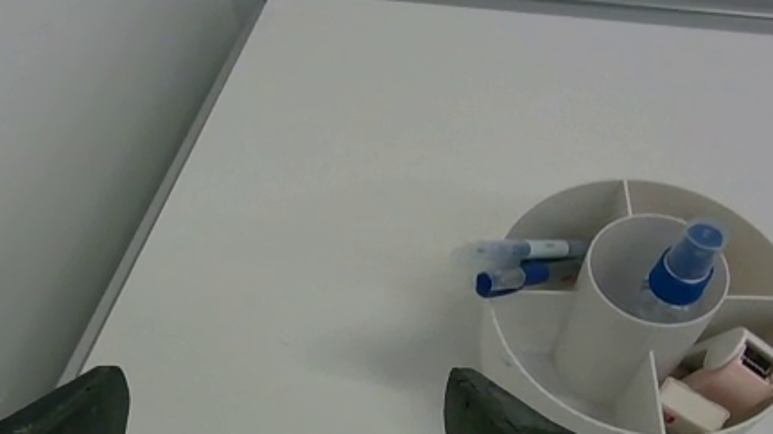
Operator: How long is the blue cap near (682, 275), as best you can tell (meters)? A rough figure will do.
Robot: About 0.04 m
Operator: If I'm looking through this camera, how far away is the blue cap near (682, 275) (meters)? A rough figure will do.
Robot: About 0.30 m
